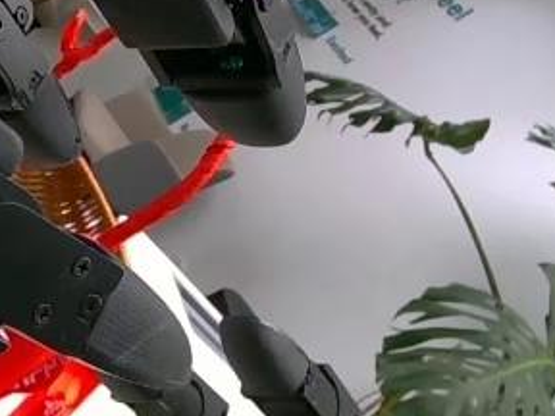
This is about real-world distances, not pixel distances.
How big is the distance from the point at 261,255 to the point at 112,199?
67.6 centimetres

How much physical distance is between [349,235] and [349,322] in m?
0.35

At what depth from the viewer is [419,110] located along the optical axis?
3.30 meters

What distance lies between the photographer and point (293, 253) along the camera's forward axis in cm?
318.2

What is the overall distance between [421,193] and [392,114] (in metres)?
1.06

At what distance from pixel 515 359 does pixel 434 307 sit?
18.0 centimetres

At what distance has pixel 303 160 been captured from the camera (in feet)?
11.09

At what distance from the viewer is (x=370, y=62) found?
350.6cm

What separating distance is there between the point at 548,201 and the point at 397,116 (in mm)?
1079

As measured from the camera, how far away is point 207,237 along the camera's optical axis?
11.009 feet

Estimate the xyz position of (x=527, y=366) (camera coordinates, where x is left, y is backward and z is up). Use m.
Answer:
(-0.477, -1.622, -0.302)

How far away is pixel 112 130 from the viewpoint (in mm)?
3154

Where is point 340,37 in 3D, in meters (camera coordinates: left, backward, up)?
(-0.293, -3.635, 0.811)

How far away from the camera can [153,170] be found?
2920mm

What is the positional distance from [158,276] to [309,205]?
2364 millimetres

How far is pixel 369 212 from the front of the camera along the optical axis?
3.15 m

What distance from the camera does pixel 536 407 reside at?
62.45 inches

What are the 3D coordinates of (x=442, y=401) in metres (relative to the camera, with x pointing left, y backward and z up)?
(-0.288, -1.485, -0.342)
